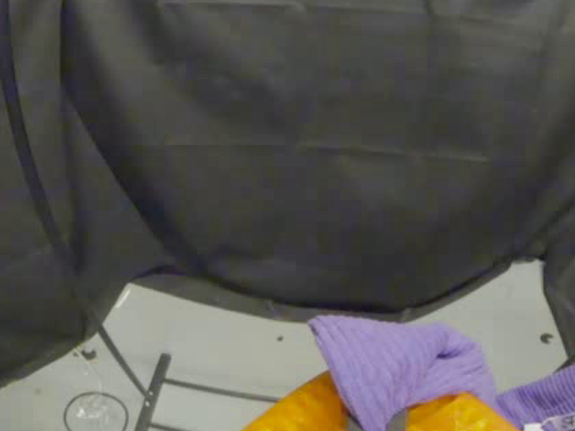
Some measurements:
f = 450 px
camera-to-point (99, 152) distance ... 43.1 inches.
distance point (99, 152) to point (389, 121) ... 30.2 inches.
distance camera to point (227, 86) ... 38.5 inches.
point (281, 327) depth (from camera) ... 46.8 inches.
depth to point (73, 111) ... 39.7 inches.
point (282, 413) depth from viewpoint ... 4.3 inches.
point (132, 138) depth value ... 42.3 inches.
direct distance point (281, 327)–point (132, 138) ... 27.3 inches.
